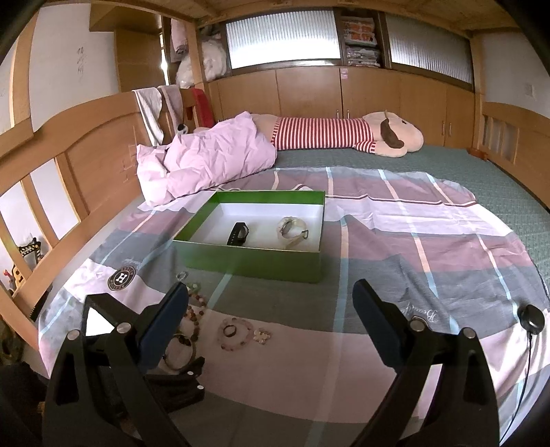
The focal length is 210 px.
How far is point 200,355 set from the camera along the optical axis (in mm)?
248

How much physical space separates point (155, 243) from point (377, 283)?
1.597ft

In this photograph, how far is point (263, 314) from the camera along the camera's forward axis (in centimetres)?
30.4

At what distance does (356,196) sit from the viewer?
563 millimetres

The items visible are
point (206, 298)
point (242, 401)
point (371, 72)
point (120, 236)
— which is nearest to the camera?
point (242, 401)

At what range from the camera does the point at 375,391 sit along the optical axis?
0.571ft

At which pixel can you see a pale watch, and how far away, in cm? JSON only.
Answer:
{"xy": [292, 230], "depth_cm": 44.8}

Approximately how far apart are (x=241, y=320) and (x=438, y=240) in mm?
437

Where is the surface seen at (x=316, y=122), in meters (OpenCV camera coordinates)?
(0.232, -0.526, 0.999)

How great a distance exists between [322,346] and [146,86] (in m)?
2.83

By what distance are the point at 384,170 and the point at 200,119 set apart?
1.04 metres

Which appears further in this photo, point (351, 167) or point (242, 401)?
point (351, 167)

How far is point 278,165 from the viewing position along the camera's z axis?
853 millimetres

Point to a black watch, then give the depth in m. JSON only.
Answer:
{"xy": [238, 233], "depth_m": 0.439}

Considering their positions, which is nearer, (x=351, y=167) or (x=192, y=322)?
(x=192, y=322)

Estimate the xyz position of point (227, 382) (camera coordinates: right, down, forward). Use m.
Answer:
(-0.058, 0.205, 0.212)

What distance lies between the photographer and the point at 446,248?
0.34 m

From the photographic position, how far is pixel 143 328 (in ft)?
0.22

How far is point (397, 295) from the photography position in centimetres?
28.7
